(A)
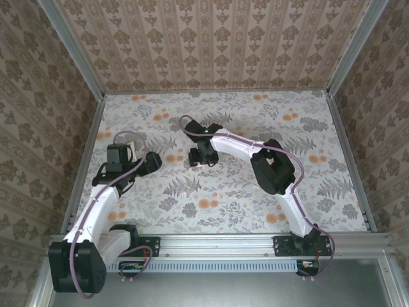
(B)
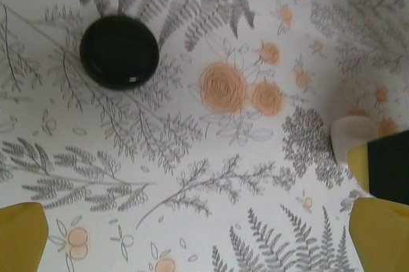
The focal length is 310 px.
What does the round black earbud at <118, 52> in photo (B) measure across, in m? 0.049
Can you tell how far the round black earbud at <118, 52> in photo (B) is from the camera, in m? 0.184
